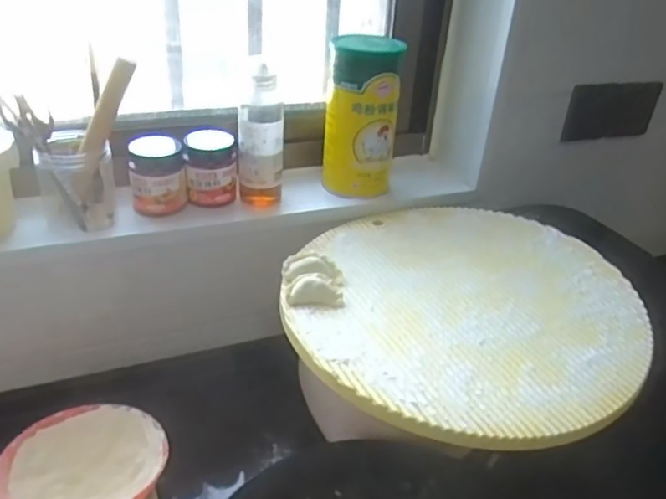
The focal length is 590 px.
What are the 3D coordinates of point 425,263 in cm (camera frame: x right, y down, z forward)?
(11.4, 1.7, 72.7)

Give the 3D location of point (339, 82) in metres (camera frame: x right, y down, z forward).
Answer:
(0.008, -0.218, 0.771)

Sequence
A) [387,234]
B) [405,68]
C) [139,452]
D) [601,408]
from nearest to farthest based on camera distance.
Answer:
[601,408] → [139,452] → [387,234] → [405,68]

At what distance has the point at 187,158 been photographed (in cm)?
76.4

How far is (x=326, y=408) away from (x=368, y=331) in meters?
0.143

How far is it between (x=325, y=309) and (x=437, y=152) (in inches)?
16.82

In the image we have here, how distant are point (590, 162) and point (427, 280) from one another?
0.445 meters

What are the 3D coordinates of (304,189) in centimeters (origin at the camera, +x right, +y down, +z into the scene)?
(-4.0, -8.6, 85.1)

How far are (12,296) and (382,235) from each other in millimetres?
513

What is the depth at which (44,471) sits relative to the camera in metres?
0.647

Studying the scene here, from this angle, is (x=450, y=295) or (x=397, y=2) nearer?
(x=450, y=295)

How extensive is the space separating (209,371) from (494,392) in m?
0.399

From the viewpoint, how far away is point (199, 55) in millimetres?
896

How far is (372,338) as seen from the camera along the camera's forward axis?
1.990ft

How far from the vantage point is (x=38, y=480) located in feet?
2.101

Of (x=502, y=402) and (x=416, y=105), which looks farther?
(x=416, y=105)

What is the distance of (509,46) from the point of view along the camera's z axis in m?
0.784

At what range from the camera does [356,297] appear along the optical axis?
2.180 ft

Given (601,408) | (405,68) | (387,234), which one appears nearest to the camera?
(601,408)

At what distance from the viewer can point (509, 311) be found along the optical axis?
2.140ft

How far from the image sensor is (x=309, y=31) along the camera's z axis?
3.090 ft

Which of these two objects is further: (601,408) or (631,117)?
(631,117)

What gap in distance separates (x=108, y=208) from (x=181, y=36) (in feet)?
1.007
